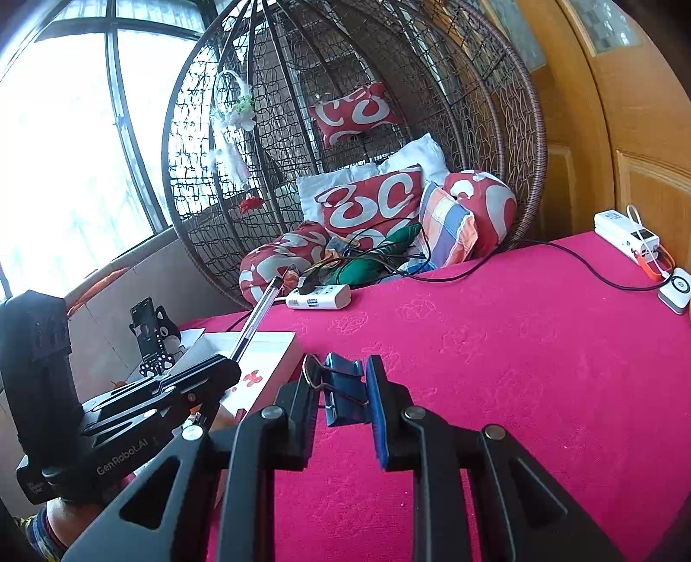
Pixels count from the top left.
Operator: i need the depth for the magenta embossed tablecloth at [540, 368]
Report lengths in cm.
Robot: 21.4 cm or so.
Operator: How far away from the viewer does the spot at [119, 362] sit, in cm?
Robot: It's roughly 50.0 cm from the lens.
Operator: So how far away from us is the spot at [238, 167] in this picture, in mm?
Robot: Around 654 mm.
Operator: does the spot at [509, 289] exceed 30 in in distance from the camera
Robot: No.
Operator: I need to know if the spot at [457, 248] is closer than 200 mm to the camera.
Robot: No.
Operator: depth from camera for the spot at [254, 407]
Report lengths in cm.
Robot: The spot at [254, 407] sits about 28.1 cm away.
